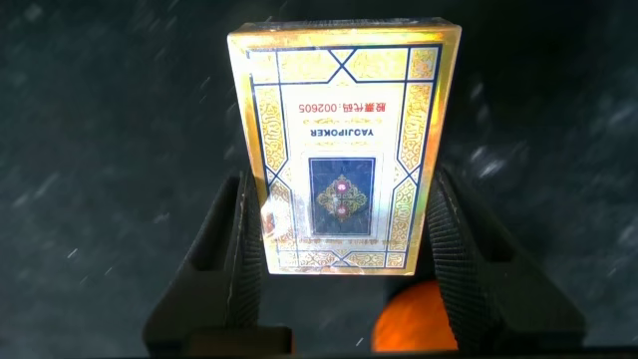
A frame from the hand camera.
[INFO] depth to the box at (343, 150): 10 cm
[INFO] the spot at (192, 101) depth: 12 cm
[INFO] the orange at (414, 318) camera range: 14 cm
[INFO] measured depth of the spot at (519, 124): 11 cm
